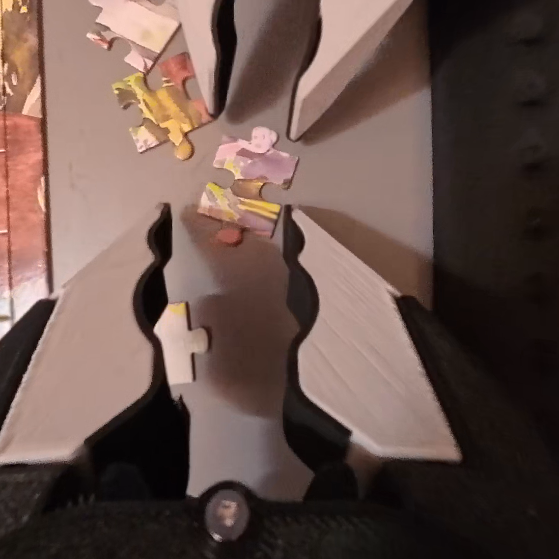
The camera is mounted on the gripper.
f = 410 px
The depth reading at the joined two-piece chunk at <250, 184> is 159 millimeters.
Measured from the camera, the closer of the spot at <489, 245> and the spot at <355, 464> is the spot at <355, 464>.
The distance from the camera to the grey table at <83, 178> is 158 millimeters.
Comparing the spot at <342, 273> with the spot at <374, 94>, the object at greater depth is the spot at <374, 94>.
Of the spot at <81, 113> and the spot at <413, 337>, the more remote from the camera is the spot at <81, 113>.
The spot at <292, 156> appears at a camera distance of 160 millimeters.
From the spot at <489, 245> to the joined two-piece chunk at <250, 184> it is 87 millimeters.
